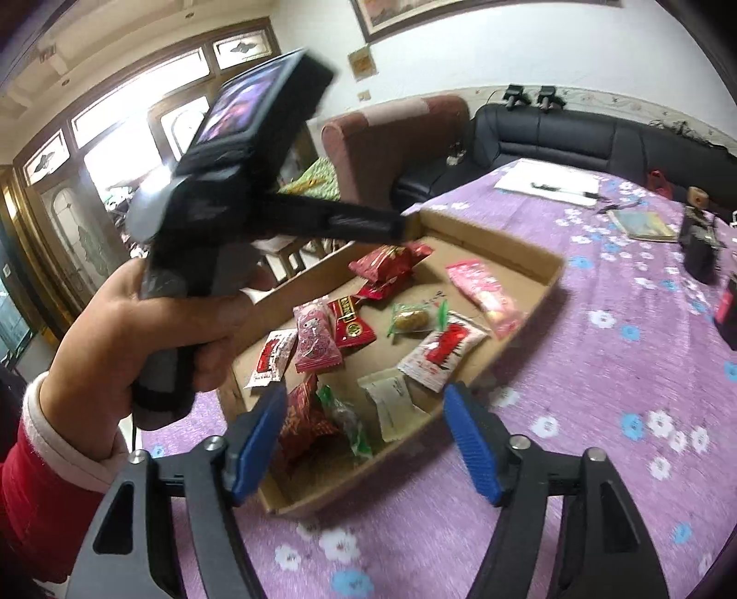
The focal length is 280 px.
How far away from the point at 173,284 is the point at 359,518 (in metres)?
0.16

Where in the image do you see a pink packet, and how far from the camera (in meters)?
(483, 290), 0.233 meters

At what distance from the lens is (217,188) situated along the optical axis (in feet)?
0.28

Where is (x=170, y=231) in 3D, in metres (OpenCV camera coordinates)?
(-0.069, -0.027, 0.079)

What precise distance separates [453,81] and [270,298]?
1.95 meters

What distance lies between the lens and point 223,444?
7.4cm

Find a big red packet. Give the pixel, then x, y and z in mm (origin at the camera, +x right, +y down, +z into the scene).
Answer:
(385, 264), at (18, -45, 276)

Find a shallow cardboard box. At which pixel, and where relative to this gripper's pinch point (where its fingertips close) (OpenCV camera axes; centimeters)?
(520, 251), offset (15.2, -9.5, 12.0)

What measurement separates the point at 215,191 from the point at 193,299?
0.05 m

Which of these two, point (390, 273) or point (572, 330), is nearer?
point (572, 330)

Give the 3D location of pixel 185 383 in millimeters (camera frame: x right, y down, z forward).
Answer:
(-96, 38, 123)

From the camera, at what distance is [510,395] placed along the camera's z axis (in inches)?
6.94

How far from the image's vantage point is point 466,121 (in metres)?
1.43

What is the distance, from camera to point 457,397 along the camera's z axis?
0.343 feet

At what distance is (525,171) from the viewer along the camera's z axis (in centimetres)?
45.9

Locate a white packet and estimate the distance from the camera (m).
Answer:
(392, 405), 0.178 m

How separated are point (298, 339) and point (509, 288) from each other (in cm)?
21.3

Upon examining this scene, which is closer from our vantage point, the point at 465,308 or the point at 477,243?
the point at 465,308

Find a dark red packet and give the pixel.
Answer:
[303,419]

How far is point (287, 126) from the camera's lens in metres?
0.10

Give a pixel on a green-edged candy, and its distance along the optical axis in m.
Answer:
[412,318], 0.233 m

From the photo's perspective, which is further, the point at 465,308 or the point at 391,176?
the point at 391,176

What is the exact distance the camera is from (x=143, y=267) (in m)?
0.10
